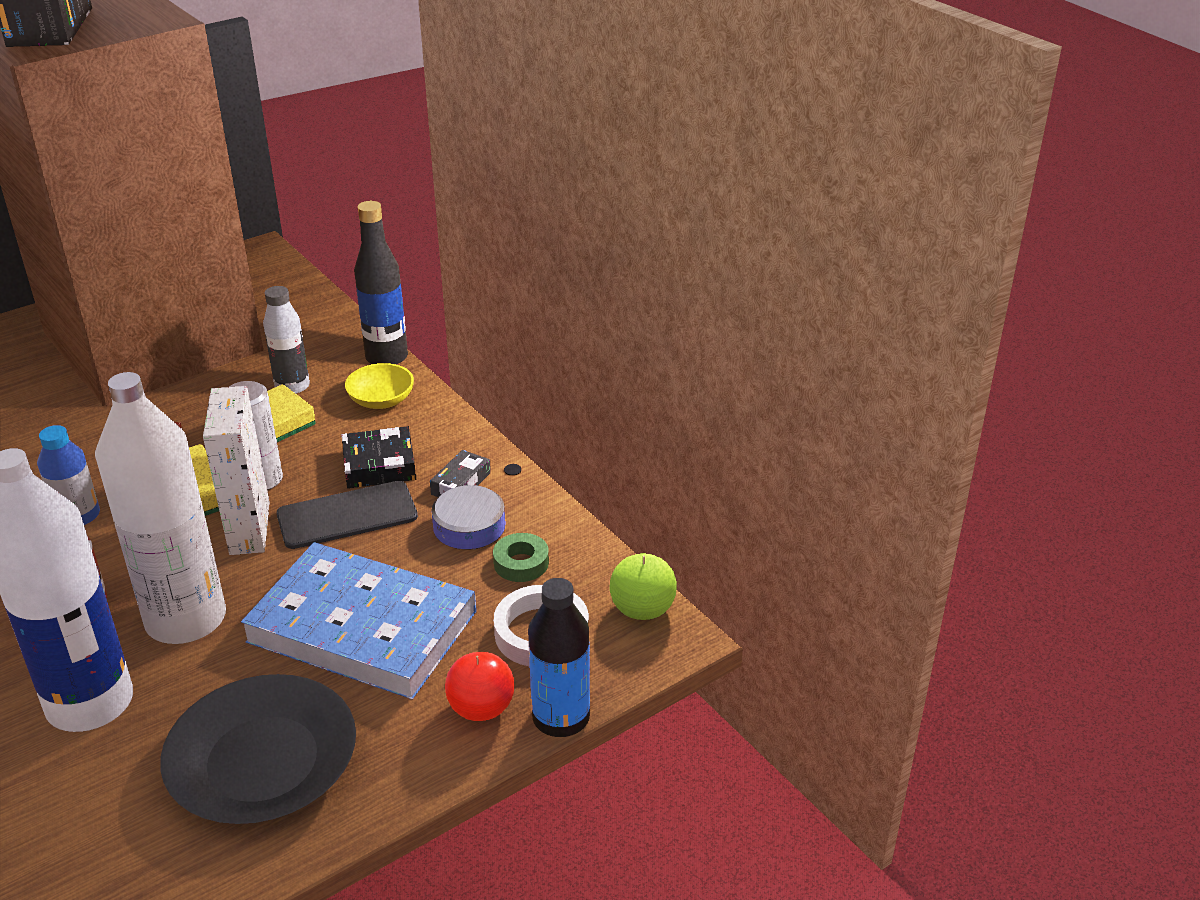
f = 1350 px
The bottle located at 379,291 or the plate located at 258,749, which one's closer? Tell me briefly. The plate, it seems.
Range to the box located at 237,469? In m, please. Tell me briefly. 1.49 m, roughly.
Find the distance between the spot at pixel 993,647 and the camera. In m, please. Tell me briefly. 2.31 m from the camera.
